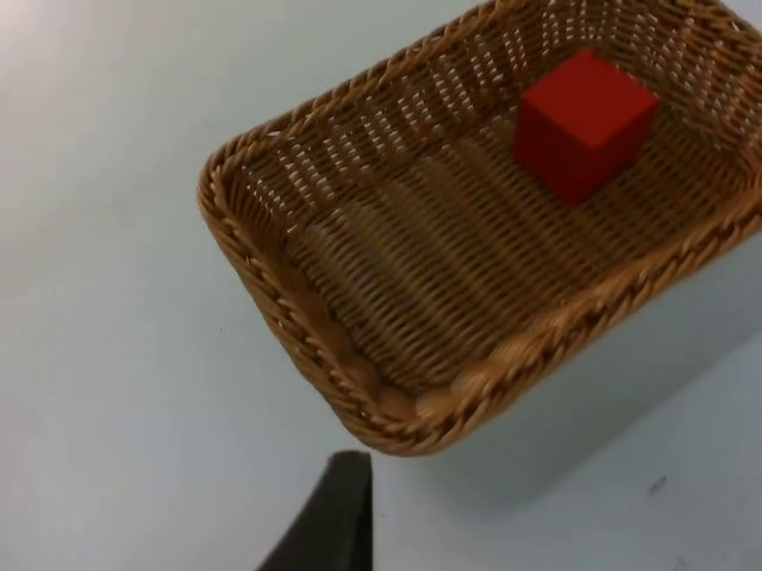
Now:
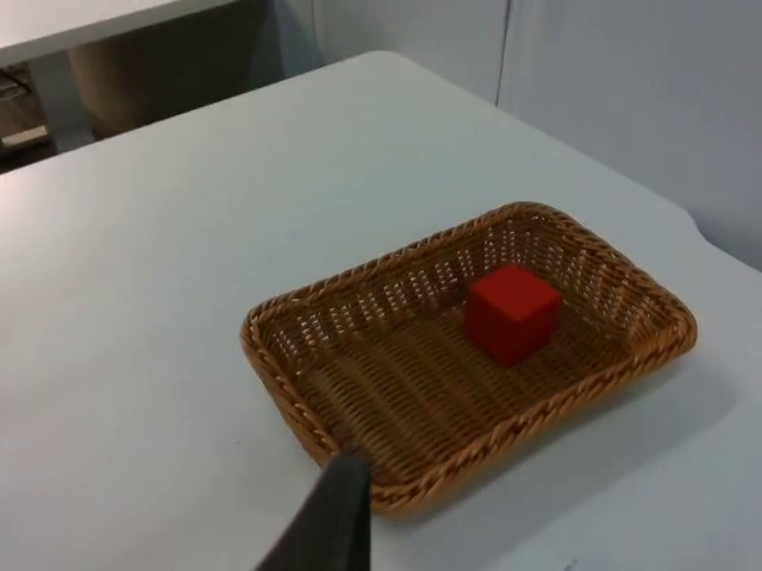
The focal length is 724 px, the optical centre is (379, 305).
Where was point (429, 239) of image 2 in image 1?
[462, 19]
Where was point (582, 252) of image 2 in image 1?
[688, 23]
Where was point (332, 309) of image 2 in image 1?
[328, 141]
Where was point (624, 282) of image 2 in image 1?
[748, 68]
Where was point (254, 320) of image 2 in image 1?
[215, 173]
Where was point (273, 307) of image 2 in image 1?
[241, 149]
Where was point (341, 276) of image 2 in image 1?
[335, 93]
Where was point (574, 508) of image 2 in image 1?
[664, 402]
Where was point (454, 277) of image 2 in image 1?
[498, 73]
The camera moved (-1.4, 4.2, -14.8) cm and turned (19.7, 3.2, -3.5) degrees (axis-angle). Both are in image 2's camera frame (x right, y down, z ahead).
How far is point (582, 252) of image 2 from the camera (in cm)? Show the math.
Same point in image 1: (688, 23)
Lens distortion: small
With the camera's turn undone = (688, 23) rotated by (-19.7, -3.2, 3.5) degrees = (631, 304)
Parallax in y = 304 - 252 = 52 px
Pixels from centre = 304 - 305 = -1 px
Depth = (focal length × move down - pixels from centre × move ahead) / parallax = (724 × 4.2 - (-1) × (-14.8)) / 52 = (3040.8 - 14.8) / 52 = 3026 / 52 = 58.2 cm
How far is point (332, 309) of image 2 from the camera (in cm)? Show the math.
Same point in image 1: (328, 141)
Lens distortion: small
With the camera's turn undone = (328, 141) rotated by (-19.7, -3.2, 3.5) degrees = (290, 389)
Parallax in y = 389 - 309 = 80 px
Pixels from centre = 389 - 305 = 84 px
Depth = (focal length × move down - pixels from centre × move ahead) / parallax = (724 × 4.2 - 84 × (-14.8)) / 80 = (3040.8 - (-1243.2)) / 80 = 4284 / 80 = 53.5 cm
